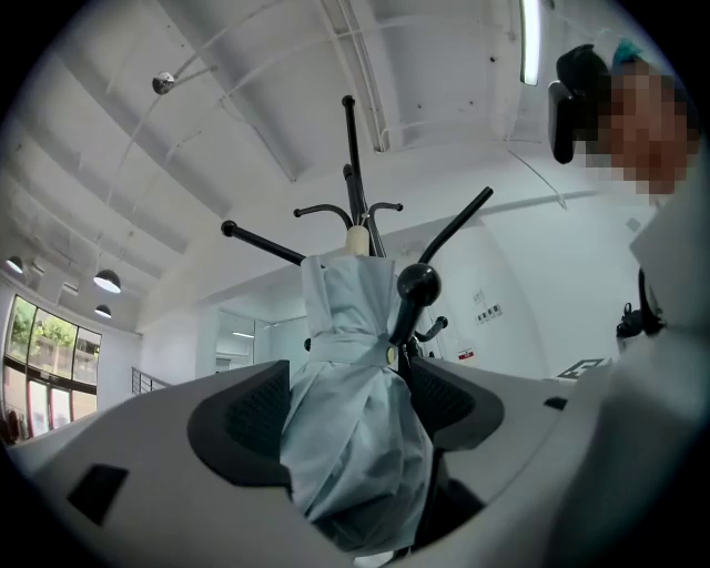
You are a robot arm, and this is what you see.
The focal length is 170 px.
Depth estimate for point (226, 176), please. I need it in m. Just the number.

1.84

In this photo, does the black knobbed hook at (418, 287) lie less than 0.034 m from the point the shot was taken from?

nope

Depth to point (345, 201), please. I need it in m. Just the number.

1.55

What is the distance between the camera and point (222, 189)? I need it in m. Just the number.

1.99

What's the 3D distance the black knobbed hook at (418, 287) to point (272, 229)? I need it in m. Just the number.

2.01

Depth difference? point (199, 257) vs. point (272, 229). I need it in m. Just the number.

0.48

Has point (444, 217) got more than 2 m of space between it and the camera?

nope

